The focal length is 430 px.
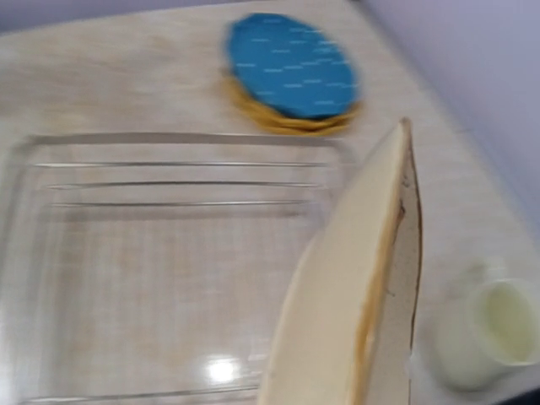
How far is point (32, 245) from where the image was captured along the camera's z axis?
41.4cm

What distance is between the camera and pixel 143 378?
1.198 feet

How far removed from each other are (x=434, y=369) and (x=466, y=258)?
15.6 centimetres

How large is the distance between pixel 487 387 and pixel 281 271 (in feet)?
0.853

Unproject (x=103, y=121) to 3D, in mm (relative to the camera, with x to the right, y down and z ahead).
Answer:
(-206, -103, 522)

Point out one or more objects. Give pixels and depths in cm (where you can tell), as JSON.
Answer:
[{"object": "cream mug", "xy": [489, 329]}, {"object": "rack", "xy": [169, 253], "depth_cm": 44.0}]

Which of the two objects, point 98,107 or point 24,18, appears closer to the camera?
point 98,107

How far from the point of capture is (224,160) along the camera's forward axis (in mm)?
522

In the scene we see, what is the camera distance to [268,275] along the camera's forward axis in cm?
44.8

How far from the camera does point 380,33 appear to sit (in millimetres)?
760

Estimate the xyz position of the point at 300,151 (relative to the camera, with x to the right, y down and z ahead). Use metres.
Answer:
(0.045, -0.066, 0.553)

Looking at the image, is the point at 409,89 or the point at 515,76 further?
the point at 409,89

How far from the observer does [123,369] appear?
14.39 inches

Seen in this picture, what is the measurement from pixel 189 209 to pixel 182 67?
245 mm

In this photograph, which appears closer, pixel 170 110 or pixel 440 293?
pixel 440 293

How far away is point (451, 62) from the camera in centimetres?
65.9

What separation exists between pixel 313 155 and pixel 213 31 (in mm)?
285

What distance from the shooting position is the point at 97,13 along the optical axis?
65.9cm
